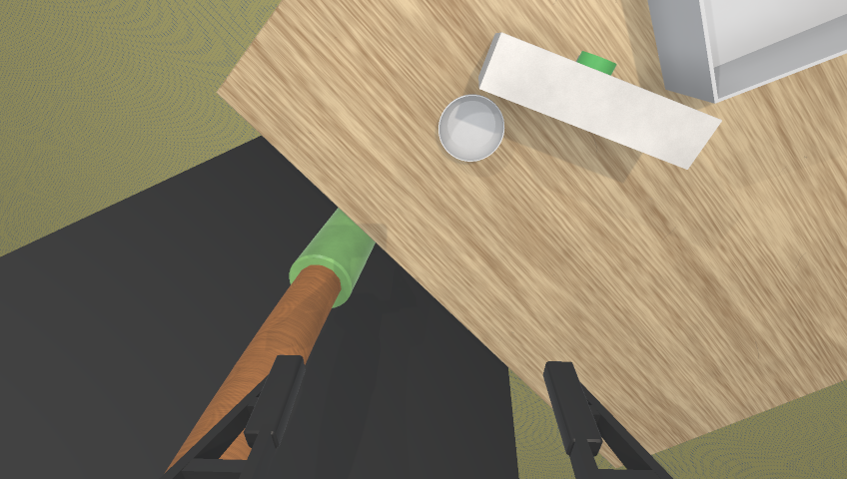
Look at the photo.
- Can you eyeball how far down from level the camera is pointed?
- about 62 deg
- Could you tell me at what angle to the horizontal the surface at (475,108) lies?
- about 0 deg
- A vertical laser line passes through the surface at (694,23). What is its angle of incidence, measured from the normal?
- about 90 deg
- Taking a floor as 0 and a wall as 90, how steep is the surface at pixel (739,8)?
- about 0 deg
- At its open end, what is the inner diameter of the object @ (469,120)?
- about 7 cm
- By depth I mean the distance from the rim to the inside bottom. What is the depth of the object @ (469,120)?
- about 2 cm
